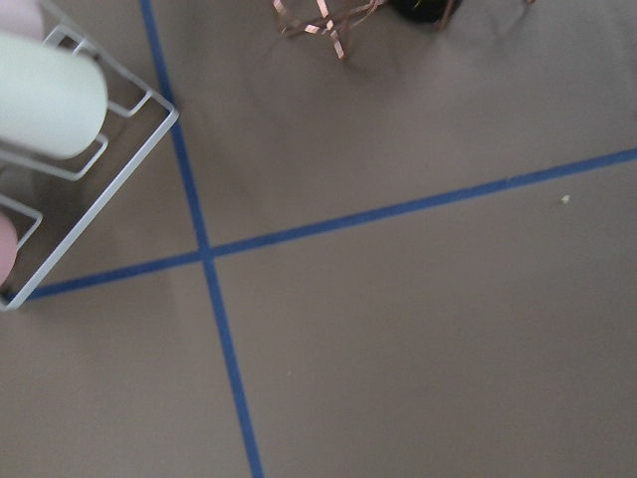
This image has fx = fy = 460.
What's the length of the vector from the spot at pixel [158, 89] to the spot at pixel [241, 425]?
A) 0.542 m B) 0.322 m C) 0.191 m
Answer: B
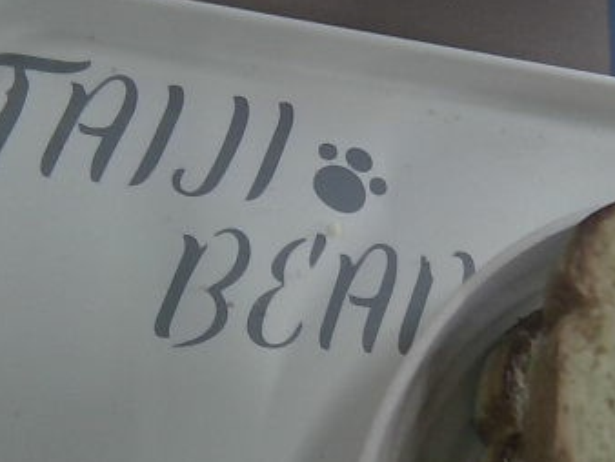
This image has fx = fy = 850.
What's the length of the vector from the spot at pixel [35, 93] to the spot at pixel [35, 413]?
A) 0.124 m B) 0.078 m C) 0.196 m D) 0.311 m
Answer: B
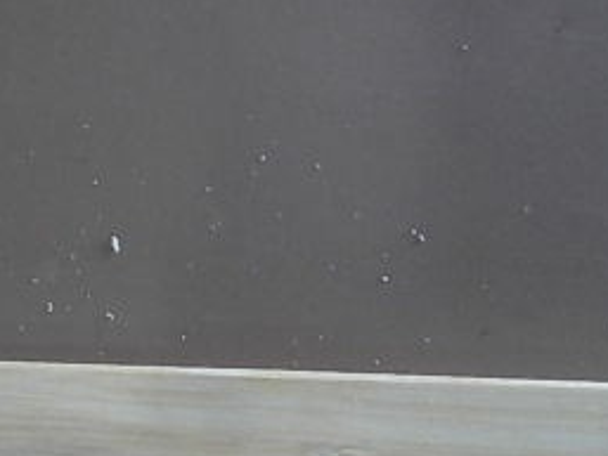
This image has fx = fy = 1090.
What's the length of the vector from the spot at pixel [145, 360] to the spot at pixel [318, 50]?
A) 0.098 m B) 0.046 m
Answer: A
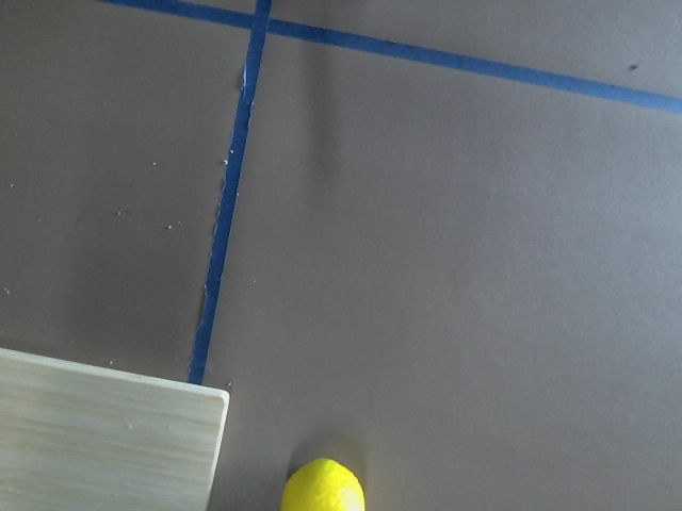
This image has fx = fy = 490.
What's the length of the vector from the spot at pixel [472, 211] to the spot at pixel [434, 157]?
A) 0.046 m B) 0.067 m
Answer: A
